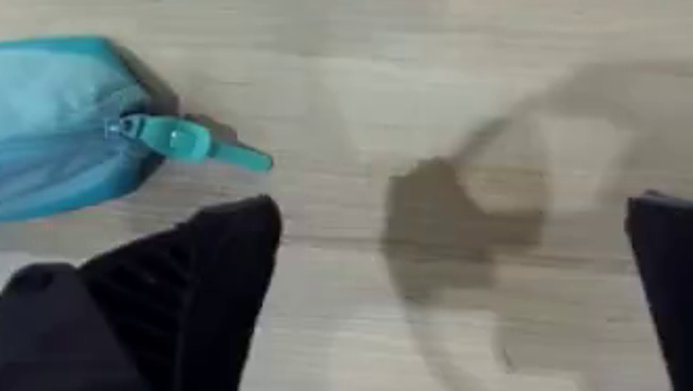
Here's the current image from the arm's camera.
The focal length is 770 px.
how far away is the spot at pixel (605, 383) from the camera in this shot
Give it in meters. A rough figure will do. 0.34
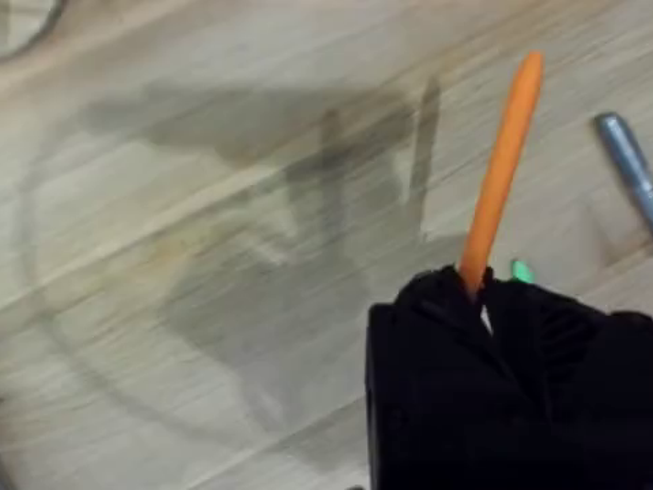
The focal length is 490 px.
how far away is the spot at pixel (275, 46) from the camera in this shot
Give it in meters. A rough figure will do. 0.26
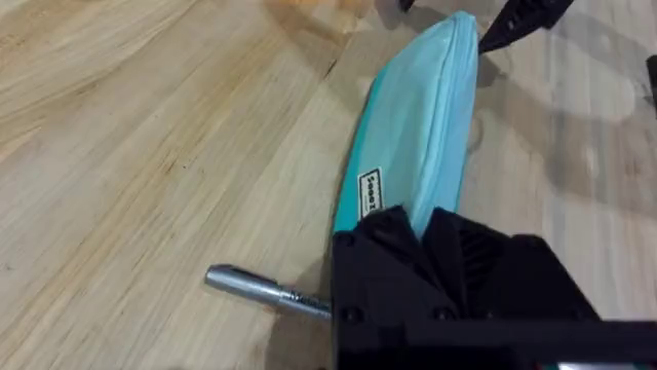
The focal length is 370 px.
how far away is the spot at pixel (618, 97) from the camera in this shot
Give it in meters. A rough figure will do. 0.46
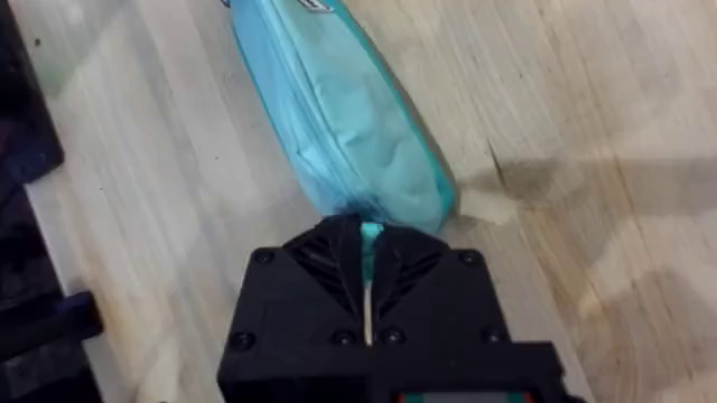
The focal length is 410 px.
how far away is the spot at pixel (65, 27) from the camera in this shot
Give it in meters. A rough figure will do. 0.39
